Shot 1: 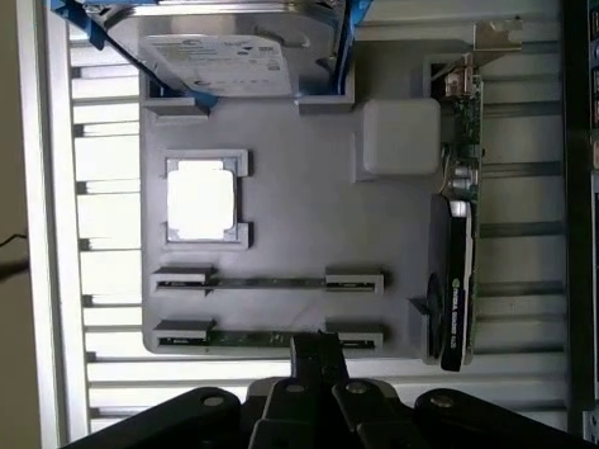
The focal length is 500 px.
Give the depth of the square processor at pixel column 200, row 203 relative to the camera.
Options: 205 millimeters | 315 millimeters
315 millimeters
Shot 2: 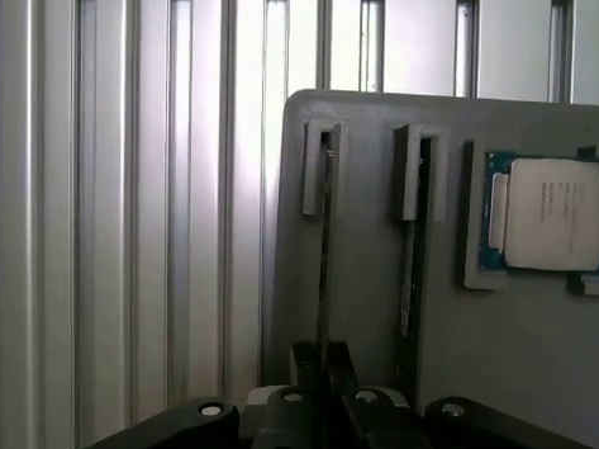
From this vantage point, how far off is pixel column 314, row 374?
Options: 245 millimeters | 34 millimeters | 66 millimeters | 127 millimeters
127 millimeters
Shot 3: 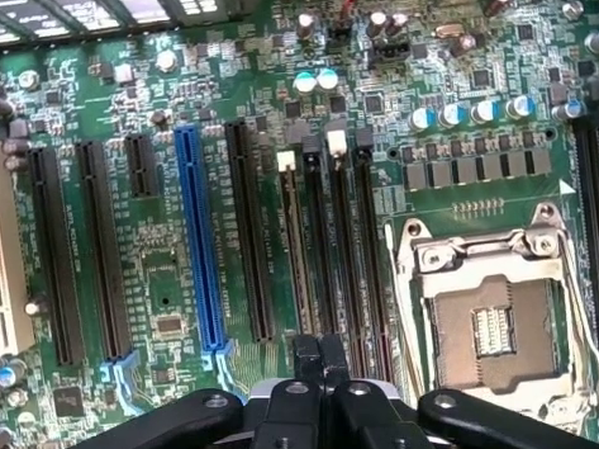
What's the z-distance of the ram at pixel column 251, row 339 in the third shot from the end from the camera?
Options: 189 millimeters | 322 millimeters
322 millimeters
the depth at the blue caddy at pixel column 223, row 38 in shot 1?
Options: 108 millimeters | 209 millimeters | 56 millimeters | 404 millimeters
209 millimeters
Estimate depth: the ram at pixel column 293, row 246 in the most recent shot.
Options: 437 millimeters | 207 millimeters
207 millimeters
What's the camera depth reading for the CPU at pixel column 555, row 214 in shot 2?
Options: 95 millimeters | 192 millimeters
192 millimeters
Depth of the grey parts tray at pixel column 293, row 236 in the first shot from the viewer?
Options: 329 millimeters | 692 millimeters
329 millimeters
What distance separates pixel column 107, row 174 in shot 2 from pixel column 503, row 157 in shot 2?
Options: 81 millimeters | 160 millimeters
160 millimeters
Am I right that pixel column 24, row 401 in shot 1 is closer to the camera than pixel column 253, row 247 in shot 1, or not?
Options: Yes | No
No
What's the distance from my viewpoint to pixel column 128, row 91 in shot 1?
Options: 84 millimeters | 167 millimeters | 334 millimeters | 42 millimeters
334 millimeters
